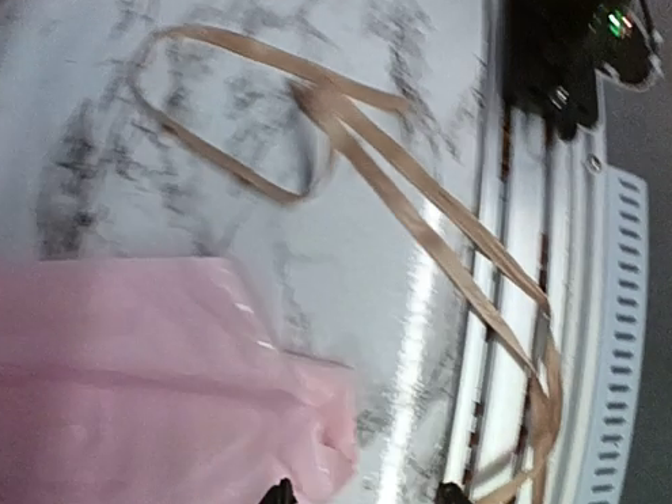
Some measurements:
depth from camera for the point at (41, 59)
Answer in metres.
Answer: 0.223 m
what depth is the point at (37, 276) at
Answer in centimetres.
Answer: 20.2 cm
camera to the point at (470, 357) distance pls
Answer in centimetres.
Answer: 22.1 cm
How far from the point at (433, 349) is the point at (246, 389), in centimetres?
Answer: 9.3 cm
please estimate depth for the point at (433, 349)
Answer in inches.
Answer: 8.6 in
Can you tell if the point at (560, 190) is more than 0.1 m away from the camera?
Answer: Yes
